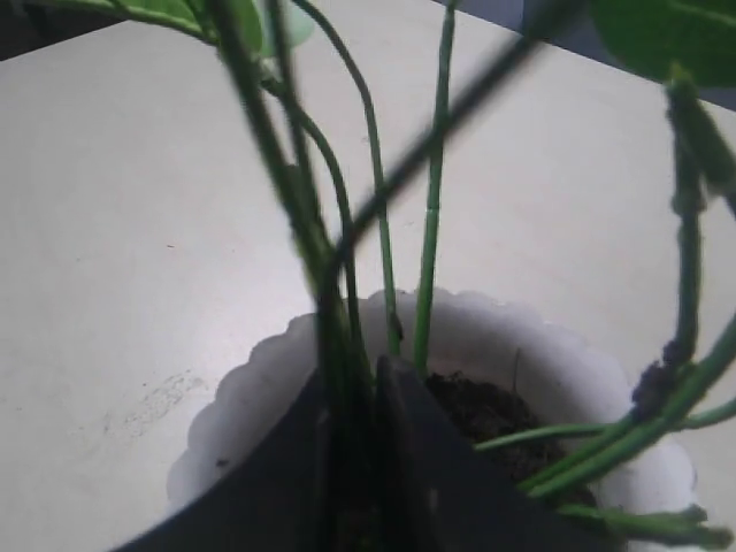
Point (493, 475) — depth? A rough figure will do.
Around 8 cm

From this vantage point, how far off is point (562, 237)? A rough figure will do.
Around 27 cm

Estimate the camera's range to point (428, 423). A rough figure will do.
Around 9 cm

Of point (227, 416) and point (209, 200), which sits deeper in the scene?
Point (209, 200)

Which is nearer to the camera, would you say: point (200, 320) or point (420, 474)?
Point (420, 474)

